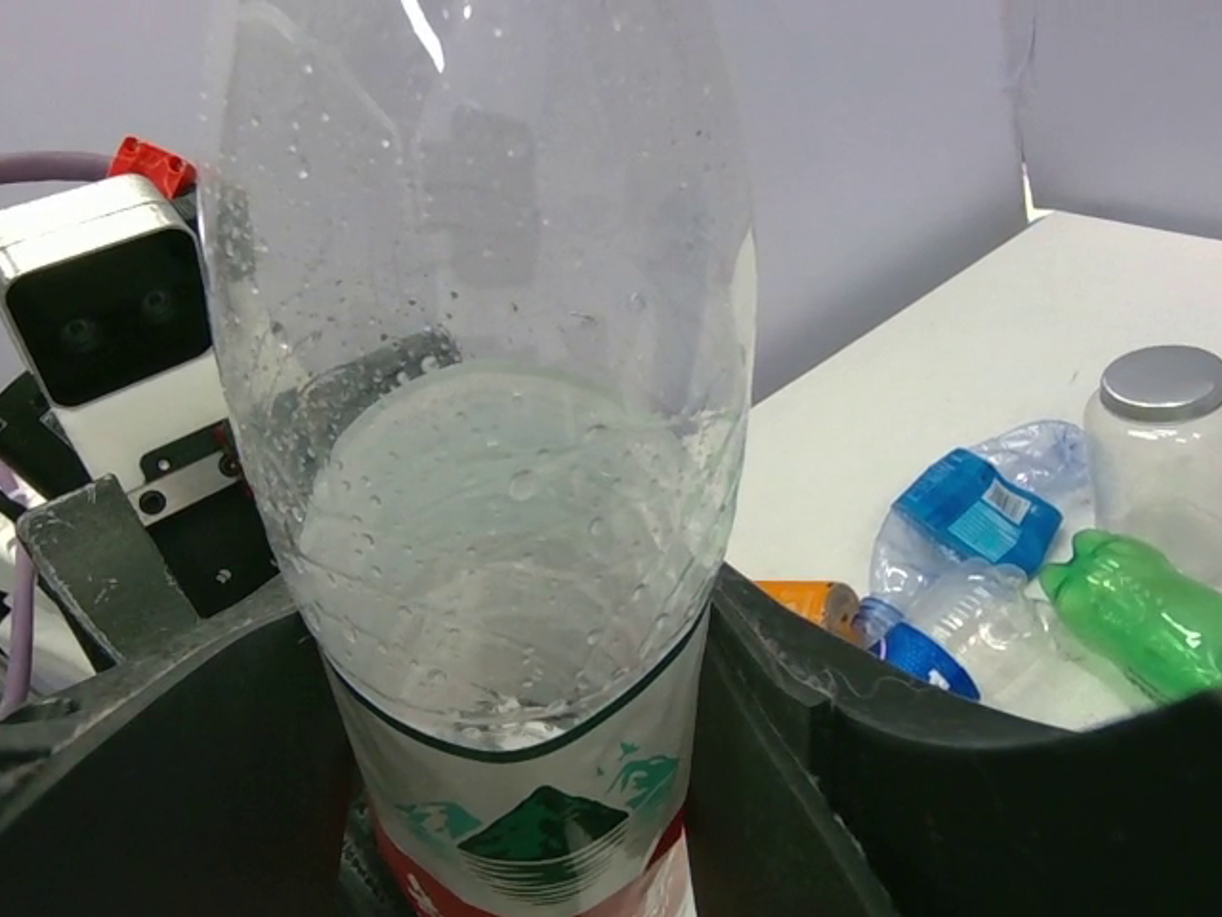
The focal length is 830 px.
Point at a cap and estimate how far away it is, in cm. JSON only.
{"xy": [1165, 383], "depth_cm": 41.6}
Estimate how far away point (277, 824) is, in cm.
9.3
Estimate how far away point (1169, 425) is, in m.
0.410
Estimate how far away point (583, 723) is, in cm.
9.8
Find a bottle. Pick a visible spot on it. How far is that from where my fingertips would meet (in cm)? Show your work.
Where the fingertips would meet: pixel (515, 559), depth ≈ 14.9 cm
Bottle: pixel (1177, 635), depth ≈ 39.4 cm
Forward = object depth − fingertip depth = 39.4 − 14.9 = 24.5 cm
Right of the fingertips ≈ 31.4 cm
Down from the fingertips ≈ 6.8 cm
Straight-line distance = √(forward² + right² + down²) = √(24.5² + 31.4² + 6.8²) = 40.4 cm
